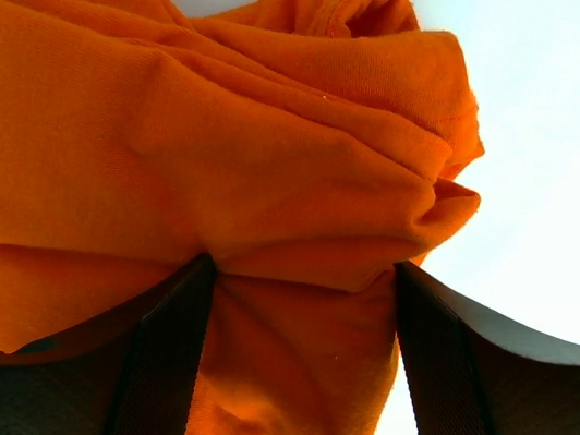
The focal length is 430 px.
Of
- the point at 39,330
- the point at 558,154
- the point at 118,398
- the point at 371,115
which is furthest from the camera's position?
the point at 558,154

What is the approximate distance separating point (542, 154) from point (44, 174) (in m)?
0.182

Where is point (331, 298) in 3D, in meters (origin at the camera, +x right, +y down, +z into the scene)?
(0.013, 0.024, 0.127)

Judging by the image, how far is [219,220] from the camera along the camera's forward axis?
0.123 m

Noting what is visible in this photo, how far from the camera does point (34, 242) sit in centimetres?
12.9

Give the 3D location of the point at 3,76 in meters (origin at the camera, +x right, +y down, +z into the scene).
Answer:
(-0.076, -0.037, 0.116)

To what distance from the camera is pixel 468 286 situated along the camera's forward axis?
0.191m

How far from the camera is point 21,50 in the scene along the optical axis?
114 millimetres

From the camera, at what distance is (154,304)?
100 mm

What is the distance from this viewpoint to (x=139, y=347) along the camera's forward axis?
85mm

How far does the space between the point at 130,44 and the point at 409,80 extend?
7.6cm

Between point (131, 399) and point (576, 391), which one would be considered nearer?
point (576, 391)

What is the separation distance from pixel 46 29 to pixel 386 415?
0.210m

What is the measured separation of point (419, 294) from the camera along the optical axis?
113 millimetres

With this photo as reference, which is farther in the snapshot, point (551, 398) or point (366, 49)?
point (366, 49)

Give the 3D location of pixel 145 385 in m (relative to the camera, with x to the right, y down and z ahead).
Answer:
(-0.029, 0.034, 0.088)

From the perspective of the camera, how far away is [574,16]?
153mm

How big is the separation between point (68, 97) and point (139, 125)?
0.020m

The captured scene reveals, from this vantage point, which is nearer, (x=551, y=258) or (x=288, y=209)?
(x=288, y=209)

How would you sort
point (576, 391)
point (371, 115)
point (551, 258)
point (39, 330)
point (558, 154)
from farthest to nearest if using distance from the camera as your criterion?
point (551, 258), point (558, 154), point (39, 330), point (371, 115), point (576, 391)

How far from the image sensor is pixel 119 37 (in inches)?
4.72

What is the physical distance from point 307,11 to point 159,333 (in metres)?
0.100

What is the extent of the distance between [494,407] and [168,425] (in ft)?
0.242
